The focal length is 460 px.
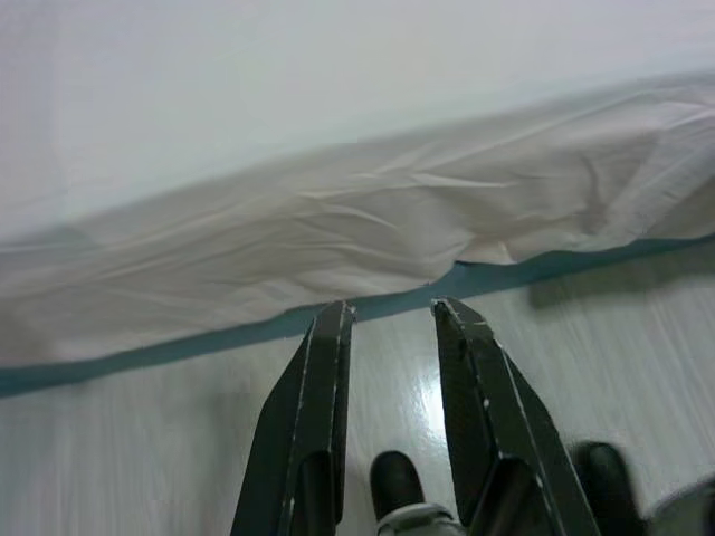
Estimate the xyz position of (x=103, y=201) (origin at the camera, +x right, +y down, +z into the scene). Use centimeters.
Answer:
(-17.9, -4.3, 31.5)

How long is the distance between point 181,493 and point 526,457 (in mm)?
733

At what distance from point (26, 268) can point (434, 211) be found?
32.0 cm

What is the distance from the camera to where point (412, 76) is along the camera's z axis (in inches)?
12.35

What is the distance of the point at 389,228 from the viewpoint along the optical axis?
38.0 cm

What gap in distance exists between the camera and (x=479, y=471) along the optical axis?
0.236 ft

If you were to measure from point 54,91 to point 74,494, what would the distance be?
0.62 metres

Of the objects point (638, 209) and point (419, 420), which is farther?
point (419, 420)

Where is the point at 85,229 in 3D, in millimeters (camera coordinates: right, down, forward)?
(-198, -24, 324)

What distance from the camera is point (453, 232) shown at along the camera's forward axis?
41.9cm

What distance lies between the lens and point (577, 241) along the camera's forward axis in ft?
1.56

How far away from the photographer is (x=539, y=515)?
62 millimetres

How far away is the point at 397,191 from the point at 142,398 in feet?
1.92

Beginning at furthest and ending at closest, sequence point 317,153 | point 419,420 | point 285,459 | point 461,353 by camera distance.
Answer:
point 419,420, point 317,153, point 461,353, point 285,459

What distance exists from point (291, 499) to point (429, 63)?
31.6 cm

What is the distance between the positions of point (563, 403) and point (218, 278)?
0.53 metres

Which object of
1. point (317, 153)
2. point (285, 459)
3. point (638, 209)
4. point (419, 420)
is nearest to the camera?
point (285, 459)

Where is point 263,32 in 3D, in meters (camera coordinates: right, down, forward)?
(-0.073, -0.173, 0.341)

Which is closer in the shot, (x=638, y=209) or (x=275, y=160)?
(x=275, y=160)

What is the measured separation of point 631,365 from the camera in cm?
67.0

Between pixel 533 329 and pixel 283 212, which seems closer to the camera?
pixel 283 212

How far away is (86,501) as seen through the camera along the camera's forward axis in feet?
2.19

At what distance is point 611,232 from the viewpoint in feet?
1.52
